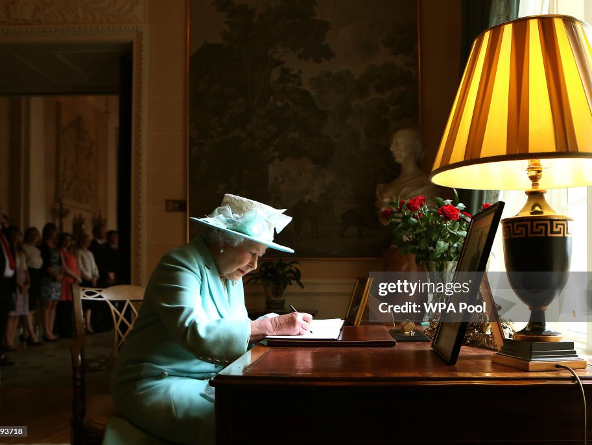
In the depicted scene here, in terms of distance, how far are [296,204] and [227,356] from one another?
290 cm

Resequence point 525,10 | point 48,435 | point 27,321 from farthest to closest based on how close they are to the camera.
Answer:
point 27,321 > point 48,435 > point 525,10

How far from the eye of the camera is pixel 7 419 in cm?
417

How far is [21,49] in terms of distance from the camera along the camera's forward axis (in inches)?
194

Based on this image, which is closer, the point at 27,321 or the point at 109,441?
the point at 109,441

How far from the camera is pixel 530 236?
1.21 metres

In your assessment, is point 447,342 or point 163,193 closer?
point 447,342

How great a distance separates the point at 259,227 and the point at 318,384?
3.30 ft

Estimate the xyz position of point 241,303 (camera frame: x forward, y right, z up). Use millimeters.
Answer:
(2426, -238, -351)

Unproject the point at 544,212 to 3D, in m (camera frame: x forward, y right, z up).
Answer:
(1.28, 0.58, 0.02)

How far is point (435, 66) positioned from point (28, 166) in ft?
24.7

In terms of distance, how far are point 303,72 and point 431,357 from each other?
3564 millimetres

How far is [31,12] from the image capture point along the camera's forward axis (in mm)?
4768

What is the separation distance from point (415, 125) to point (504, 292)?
186 centimetres

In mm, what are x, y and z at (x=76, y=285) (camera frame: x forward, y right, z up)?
(2564, -1009, -289)

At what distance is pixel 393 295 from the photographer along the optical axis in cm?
271

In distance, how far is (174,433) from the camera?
1.78 metres

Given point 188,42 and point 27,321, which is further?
point 27,321

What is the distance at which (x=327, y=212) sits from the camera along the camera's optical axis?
4536 millimetres

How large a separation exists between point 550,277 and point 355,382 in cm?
49

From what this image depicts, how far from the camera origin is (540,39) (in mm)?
1305

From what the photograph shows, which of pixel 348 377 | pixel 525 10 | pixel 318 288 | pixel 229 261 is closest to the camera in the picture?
pixel 348 377

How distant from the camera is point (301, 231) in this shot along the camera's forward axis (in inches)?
179
